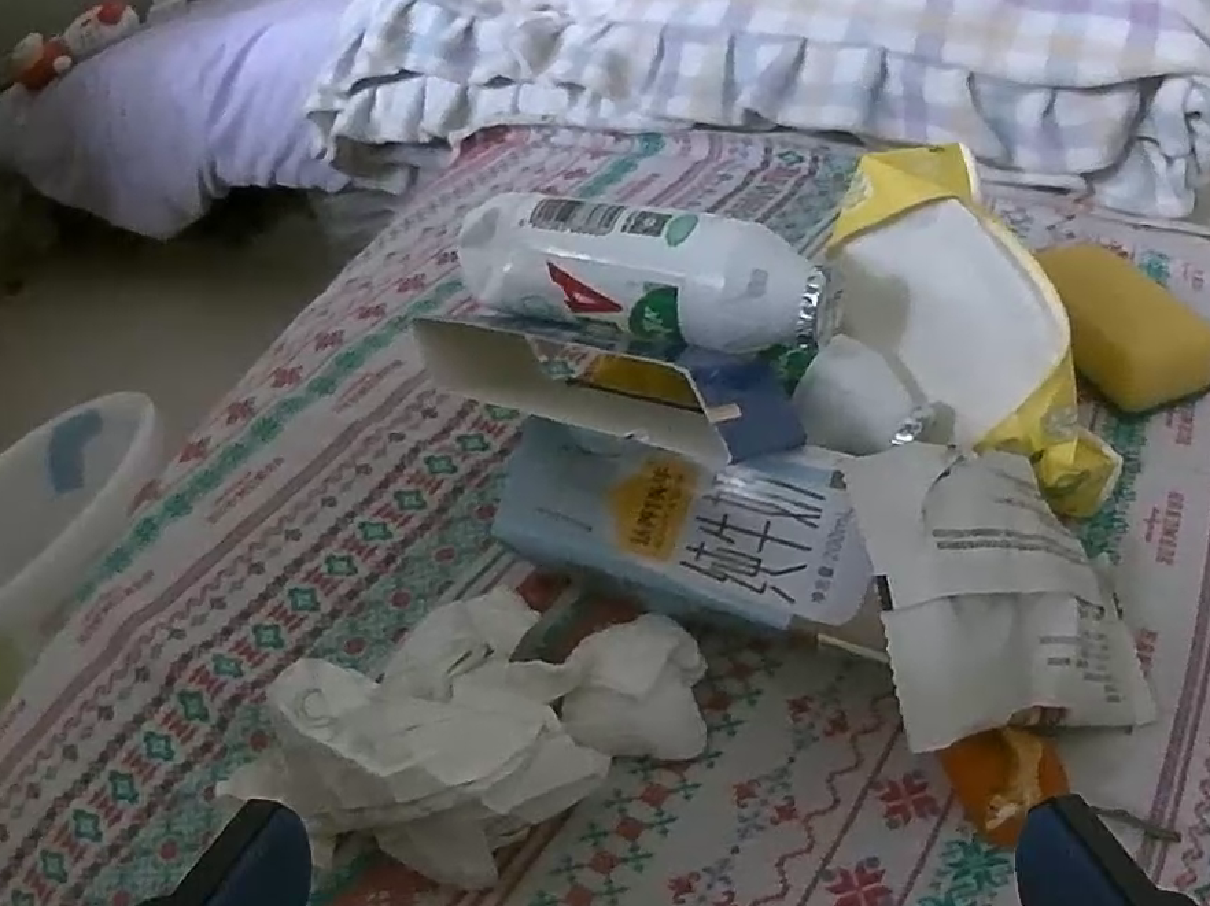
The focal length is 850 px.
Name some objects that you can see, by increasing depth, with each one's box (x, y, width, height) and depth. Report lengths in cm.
- crumpled white tissue: [220, 589, 487, 301], 17.6 cm
- blue cardboard box: [413, 304, 392, 165], 18.3 cm
- white plastic bottle: [458, 193, 377, 161], 21.0 cm
- blue cardboard box: [494, 421, 389, 237], 21.6 cm
- yellow plastic wrapper: [830, 145, 291, 374], 23.4 cm

